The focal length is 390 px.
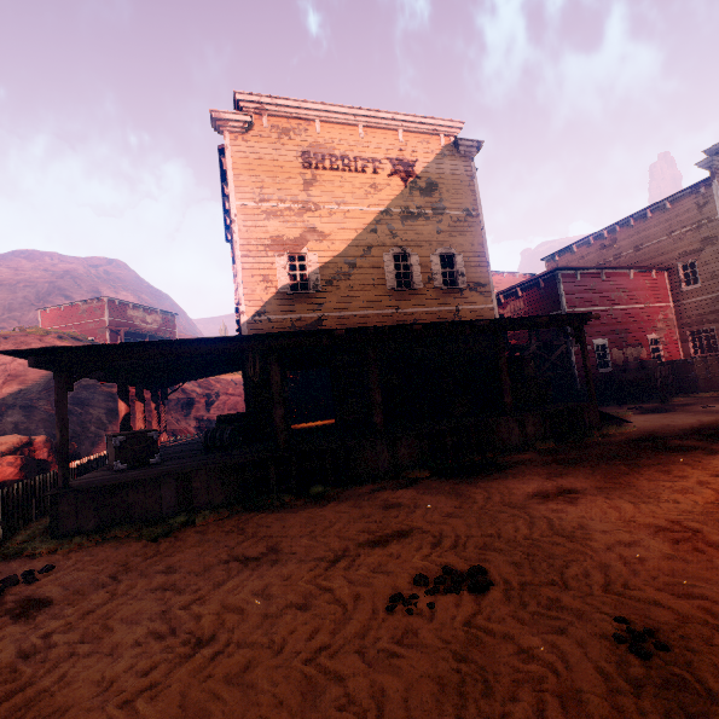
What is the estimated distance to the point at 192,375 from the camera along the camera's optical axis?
17.7 meters

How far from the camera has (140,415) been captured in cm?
1424

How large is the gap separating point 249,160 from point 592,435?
14.0 meters

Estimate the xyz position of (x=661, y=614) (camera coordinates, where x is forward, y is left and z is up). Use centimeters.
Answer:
(322, -255, -214)

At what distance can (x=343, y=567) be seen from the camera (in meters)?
4.93

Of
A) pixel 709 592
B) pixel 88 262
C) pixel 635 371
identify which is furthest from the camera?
pixel 88 262

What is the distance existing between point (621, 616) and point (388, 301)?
12103 millimetres

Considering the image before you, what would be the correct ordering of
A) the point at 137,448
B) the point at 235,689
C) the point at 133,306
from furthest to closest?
the point at 133,306 → the point at 137,448 → the point at 235,689

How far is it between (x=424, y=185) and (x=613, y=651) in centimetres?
1568

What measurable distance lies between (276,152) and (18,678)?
47.6ft

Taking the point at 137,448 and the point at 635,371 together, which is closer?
the point at 137,448

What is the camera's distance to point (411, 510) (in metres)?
6.82

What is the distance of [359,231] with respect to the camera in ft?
47.4

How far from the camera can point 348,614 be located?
3886 mm

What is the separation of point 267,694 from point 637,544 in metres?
4.26

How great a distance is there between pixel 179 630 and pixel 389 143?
1627cm

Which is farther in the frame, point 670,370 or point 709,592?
point 670,370

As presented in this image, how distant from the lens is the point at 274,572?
5.03m

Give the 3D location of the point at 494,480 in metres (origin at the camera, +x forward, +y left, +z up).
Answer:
(7.99, -2.82, -2.49)

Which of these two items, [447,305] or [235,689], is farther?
[447,305]

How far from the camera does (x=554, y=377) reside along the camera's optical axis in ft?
67.2

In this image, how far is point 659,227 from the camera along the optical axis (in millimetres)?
22572

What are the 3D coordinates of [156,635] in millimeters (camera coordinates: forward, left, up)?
(3988, 2034, -2758)
